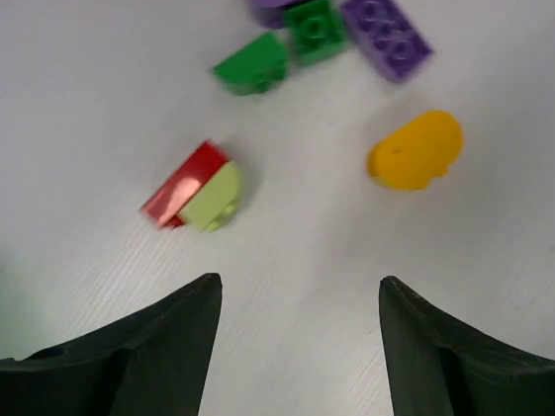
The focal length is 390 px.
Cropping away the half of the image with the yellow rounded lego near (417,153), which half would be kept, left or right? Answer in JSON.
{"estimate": "left"}

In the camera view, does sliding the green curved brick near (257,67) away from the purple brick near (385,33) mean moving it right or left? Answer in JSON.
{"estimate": "left"}

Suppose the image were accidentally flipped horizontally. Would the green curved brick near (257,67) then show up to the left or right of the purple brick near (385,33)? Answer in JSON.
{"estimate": "right"}

